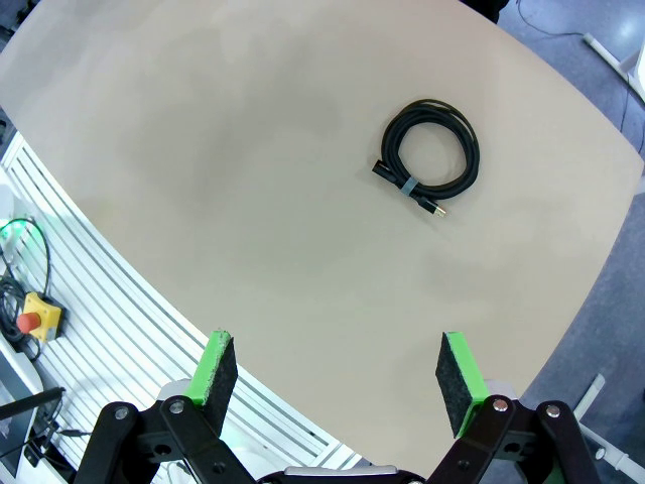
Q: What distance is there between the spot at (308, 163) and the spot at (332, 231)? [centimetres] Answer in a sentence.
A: The actual distance between the spot at (308, 163) and the spot at (332, 231) is close to 8.7 centimeters.
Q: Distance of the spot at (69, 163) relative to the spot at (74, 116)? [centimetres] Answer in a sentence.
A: The 3D distance between the spot at (74, 116) and the spot at (69, 163) comes to 8.3 centimeters.
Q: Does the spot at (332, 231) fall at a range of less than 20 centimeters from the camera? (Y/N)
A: N
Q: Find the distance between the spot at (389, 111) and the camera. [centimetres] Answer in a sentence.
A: The range from the camera to the spot at (389, 111) is 43.4 centimeters.
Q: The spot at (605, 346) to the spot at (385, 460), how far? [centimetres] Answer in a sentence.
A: The segment joining the spot at (605, 346) and the spot at (385, 460) has a length of 137.9 centimeters.
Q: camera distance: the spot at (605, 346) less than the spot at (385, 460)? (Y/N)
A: N
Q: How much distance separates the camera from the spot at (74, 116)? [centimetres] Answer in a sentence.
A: The estimated depth of the spot at (74, 116) from the camera is 47.2 centimeters.
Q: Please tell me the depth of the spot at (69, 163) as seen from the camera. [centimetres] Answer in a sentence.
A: The z-distance from the camera to the spot at (69, 163) is 46.6 centimeters.
